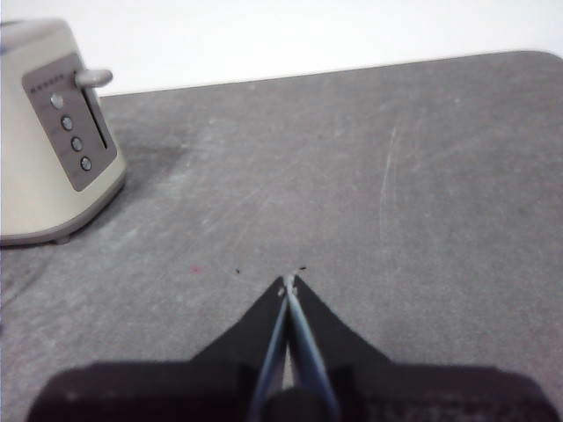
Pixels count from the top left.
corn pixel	Not visible.
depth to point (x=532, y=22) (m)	0.642
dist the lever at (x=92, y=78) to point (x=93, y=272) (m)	0.174
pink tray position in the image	Not in this picture.
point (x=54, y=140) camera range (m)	0.344
